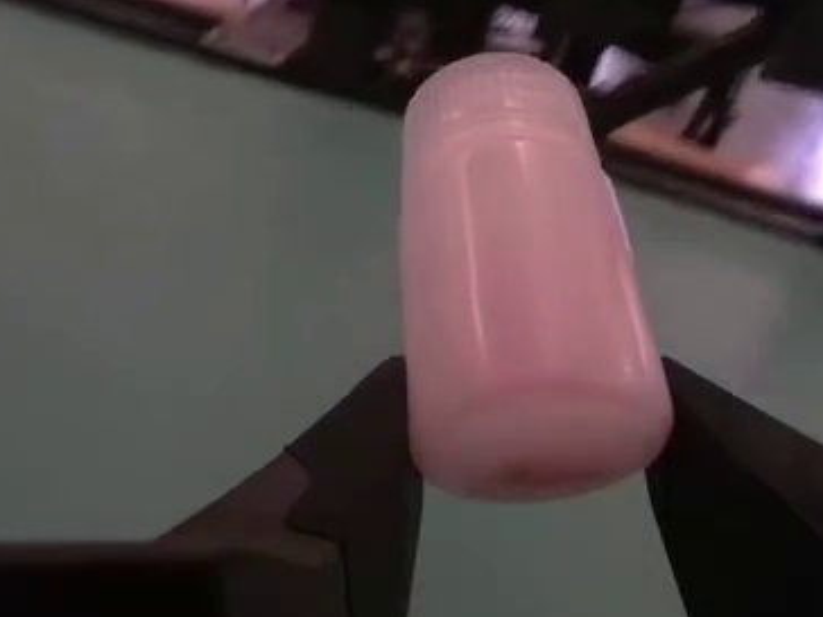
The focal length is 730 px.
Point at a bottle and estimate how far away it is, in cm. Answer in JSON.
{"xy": [539, 403], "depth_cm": 8.2}
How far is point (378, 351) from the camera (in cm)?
27.5
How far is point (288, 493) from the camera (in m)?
0.066
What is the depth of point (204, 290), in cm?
27.5
